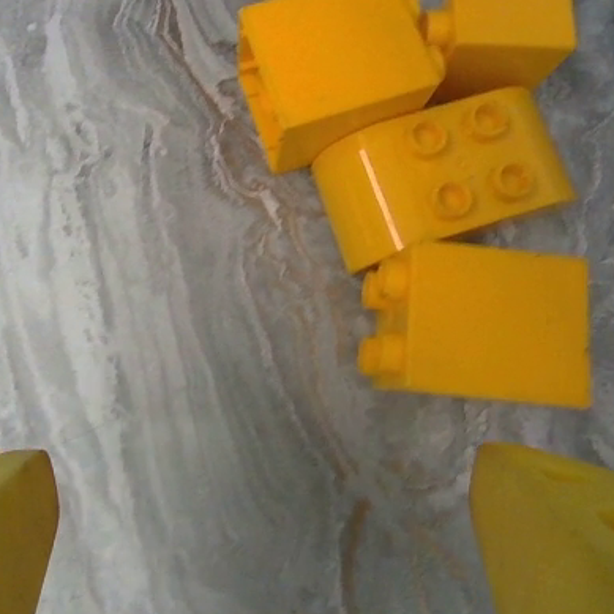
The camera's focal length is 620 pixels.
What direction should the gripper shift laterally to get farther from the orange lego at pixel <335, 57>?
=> left
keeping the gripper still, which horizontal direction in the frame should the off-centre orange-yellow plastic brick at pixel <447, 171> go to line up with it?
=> left
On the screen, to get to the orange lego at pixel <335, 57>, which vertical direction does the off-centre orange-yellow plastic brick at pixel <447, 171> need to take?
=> up
